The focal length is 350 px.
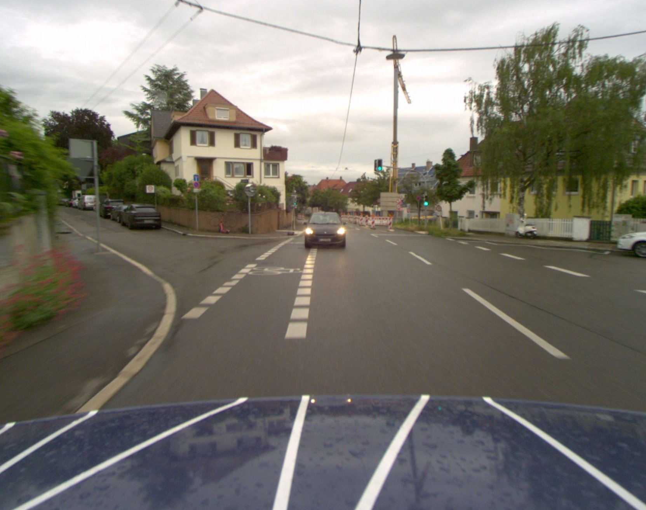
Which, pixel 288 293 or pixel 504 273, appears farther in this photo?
pixel 504 273

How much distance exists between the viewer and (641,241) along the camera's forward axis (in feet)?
47.3

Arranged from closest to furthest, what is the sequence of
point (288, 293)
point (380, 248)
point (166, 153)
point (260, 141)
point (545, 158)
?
point (288, 293) < point (380, 248) < point (545, 158) < point (260, 141) < point (166, 153)

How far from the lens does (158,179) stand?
2884cm

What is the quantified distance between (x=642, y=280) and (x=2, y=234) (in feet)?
41.3

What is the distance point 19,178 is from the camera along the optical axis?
666cm

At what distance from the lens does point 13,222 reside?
5.85 m

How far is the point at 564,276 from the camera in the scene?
8.60m

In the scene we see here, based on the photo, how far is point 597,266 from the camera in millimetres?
10735

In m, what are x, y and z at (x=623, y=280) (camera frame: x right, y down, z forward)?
(6.84, 0.53, 8.57)

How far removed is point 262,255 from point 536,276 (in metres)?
8.18

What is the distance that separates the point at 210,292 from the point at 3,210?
11.8 feet

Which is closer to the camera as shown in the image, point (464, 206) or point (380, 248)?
point (380, 248)

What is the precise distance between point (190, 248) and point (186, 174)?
1909cm

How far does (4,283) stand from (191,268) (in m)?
5.58

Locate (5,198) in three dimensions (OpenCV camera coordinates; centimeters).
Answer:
(-514, -91, 538)

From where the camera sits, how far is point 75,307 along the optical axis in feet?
18.5

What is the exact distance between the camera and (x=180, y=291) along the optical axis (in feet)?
23.8

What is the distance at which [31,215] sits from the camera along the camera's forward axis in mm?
6749

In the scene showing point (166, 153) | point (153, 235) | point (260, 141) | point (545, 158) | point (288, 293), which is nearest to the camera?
point (288, 293)

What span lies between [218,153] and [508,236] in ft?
80.5

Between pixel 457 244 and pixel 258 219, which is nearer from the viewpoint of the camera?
pixel 457 244

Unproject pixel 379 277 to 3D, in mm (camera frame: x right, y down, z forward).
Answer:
(1240, 480, 8117)
